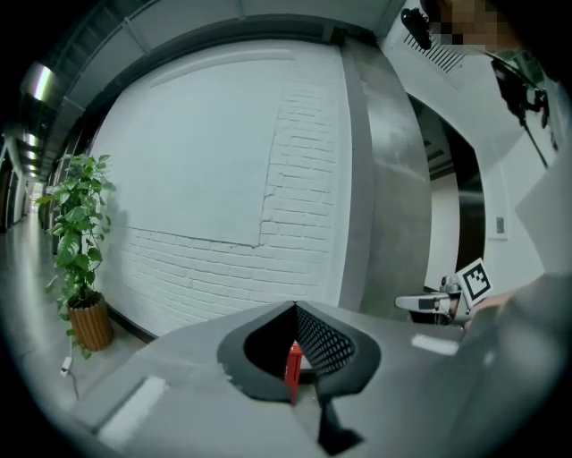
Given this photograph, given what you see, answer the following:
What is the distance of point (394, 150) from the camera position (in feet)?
1.533

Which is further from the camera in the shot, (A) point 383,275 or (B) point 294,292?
(B) point 294,292

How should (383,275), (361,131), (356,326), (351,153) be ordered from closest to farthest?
(356,326)
(383,275)
(361,131)
(351,153)

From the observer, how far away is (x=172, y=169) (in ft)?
2.181

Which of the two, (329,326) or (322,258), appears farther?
(322,258)

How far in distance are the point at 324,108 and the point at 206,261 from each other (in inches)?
46.81

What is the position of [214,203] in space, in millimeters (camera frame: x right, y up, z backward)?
(-398, 140, -672)

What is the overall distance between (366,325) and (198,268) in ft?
2.742

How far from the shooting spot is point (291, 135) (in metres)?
0.686

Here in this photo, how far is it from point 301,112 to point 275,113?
0.162 meters

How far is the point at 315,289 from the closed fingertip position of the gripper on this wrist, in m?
0.651

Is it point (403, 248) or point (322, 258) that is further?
point (322, 258)

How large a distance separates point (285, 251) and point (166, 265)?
0.753 m

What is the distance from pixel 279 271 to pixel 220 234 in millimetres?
367

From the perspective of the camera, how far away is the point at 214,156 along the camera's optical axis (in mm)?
673

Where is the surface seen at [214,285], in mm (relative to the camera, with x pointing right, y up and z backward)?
(-406, -317, -671)

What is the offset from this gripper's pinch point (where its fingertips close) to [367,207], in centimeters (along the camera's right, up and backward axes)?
(31.9, 14.1, -39.0)

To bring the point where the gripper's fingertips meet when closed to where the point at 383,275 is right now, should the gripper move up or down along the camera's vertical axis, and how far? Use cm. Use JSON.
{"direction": "down", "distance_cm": 13.5}

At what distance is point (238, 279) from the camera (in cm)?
67.5

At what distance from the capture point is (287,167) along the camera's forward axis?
0.685 m

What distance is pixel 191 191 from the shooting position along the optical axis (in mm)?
668

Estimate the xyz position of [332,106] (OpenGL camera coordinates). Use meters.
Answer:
(0.296, 0.818, -0.693)

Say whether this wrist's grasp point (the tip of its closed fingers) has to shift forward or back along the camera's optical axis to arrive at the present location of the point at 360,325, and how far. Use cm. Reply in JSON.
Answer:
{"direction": "back", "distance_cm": 4.8}

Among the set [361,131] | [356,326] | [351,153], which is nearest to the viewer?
[356,326]

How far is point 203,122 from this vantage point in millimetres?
672

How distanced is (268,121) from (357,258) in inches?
35.19

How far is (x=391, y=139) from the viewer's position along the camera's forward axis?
468mm
